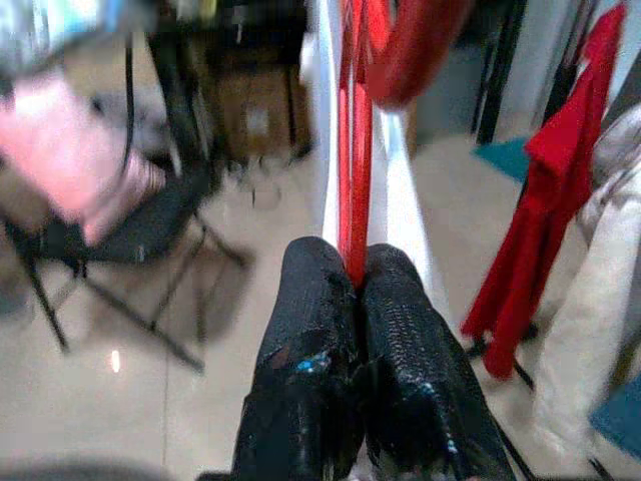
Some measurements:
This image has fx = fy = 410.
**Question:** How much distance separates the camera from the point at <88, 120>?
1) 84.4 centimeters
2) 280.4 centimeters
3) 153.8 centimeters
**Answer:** 1

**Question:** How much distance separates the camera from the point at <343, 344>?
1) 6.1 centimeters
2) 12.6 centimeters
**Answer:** 1

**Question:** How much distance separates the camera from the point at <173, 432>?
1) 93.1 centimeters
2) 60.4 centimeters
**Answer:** 1

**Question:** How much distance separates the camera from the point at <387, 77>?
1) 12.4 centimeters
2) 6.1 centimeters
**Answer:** 2

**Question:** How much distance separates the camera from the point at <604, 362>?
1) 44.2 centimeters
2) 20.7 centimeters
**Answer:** 1

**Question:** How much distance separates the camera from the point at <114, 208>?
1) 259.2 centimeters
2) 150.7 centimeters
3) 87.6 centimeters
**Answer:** 3

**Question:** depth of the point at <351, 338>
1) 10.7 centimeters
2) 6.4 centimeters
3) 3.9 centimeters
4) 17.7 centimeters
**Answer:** 2

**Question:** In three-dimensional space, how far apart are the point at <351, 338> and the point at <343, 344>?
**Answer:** 0.4 centimeters.

